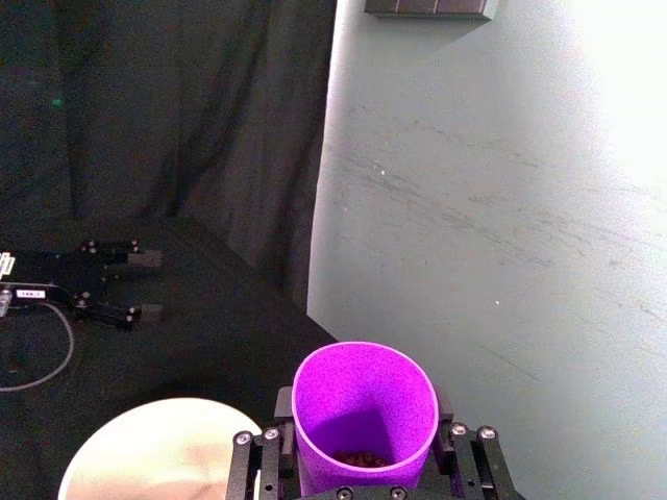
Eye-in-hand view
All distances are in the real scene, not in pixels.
The spot at 55,111 lies at a distance from the spot at 198,384 of about 56.5 cm.
The range from the camera to the spot at 104,142 is 76.3 cm.
Of the spot at 103,401 and the spot at 292,239, the one farther from the camera is the spot at 292,239.
Between the spot at 611,223 and the spot at 291,182, the one lying at greater depth is the spot at 291,182.
Measured from the camera, the farther of the spot at 198,384 and the spot at 55,111 is the spot at 55,111.
